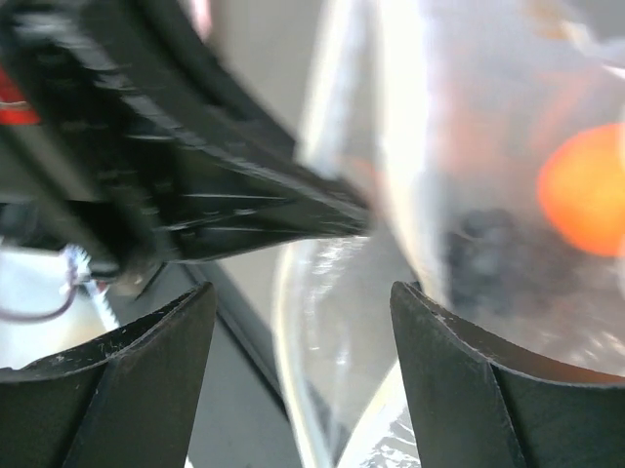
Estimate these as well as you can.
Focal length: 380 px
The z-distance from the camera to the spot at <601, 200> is 0.212 m.
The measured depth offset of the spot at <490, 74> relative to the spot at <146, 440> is 0.216 m.
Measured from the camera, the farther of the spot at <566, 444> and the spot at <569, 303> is the spot at <569, 303>.
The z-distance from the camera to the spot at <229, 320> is 0.388 m.
